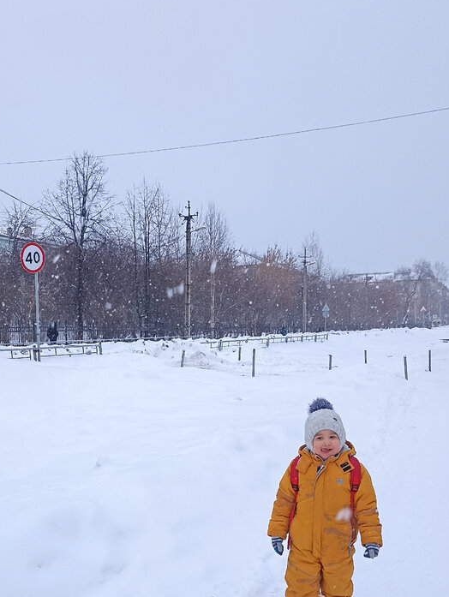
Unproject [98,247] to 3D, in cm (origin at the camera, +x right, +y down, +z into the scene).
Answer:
(-861, -344, 3986)

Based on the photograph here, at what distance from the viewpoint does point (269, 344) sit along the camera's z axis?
41.2m

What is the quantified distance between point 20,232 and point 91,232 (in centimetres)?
1163

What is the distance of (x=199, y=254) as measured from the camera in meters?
52.4

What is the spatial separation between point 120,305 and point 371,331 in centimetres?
4297

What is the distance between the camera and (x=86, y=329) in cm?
4174

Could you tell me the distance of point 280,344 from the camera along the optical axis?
43562 mm

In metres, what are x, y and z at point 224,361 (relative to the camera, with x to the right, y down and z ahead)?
(0.03, 2.84, 25.71)

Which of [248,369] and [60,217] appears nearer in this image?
[248,369]

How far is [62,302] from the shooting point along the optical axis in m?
41.0

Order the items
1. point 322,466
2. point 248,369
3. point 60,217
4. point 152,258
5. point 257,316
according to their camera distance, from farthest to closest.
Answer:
1. point 257,316
2. point 152,258
3. point 60,217
4. point 248,369
5. point 322,466

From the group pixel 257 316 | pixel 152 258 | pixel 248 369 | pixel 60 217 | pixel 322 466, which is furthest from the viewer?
pixel 257 316

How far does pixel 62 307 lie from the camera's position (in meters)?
41.4

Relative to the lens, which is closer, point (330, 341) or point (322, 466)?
point (322, 466)

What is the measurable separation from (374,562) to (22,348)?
54.2 feet

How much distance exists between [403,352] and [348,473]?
4542 centimetres

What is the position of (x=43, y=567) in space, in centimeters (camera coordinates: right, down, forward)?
(-134, 199, 398)

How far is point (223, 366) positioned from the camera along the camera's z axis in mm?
24668

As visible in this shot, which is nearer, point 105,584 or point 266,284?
point 105,584

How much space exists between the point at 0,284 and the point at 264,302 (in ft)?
99.2

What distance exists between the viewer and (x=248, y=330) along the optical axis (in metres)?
57.4

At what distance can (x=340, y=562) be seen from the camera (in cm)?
359

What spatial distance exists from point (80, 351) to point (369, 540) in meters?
25.3
